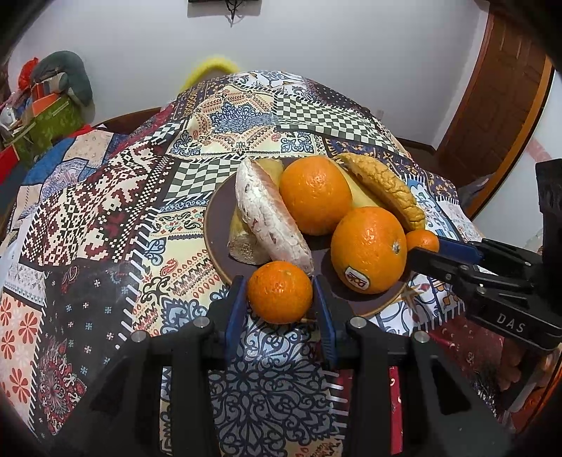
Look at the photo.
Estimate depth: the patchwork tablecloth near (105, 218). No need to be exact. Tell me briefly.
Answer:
Roughly 154 millimetres from the viewpoint.
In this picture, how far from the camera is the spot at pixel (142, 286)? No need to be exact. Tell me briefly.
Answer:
Its depth is about 134 millimetres.
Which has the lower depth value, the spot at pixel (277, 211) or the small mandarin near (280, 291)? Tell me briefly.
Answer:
The closer one is the small mandarin near (280, 291).
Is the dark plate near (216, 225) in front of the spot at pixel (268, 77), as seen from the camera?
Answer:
Yes
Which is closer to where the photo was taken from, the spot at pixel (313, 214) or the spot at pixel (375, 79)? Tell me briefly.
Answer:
The spot at pixel (313, 214) is nearer.
